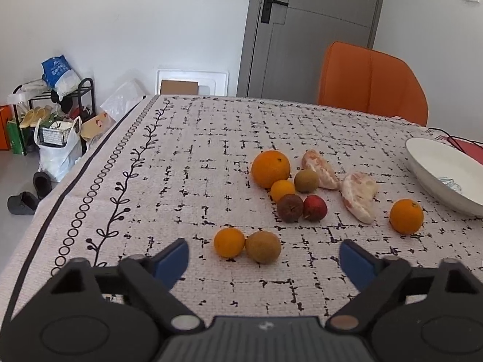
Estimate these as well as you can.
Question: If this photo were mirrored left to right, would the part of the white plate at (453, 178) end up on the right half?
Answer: no

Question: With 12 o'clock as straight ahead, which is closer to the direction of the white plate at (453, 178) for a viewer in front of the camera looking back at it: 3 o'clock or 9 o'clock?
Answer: 9 o'clock

